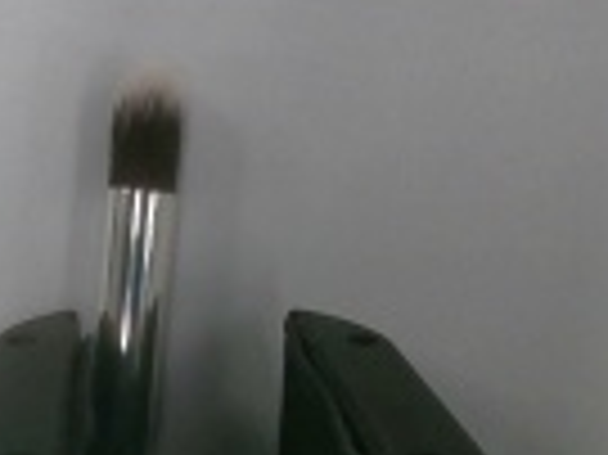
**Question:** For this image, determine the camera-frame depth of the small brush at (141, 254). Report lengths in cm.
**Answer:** Its depth is about 10.8 centimeters.

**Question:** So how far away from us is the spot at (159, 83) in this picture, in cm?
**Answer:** Around 11.1 centimeters.

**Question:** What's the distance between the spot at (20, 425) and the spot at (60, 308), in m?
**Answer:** Estimated: 0.035 meters.

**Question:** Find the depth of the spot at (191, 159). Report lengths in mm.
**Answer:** About 111 millimeters from the camera.

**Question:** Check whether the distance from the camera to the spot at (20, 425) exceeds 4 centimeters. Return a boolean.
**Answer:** True

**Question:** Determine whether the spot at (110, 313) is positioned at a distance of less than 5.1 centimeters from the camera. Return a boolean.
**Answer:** False

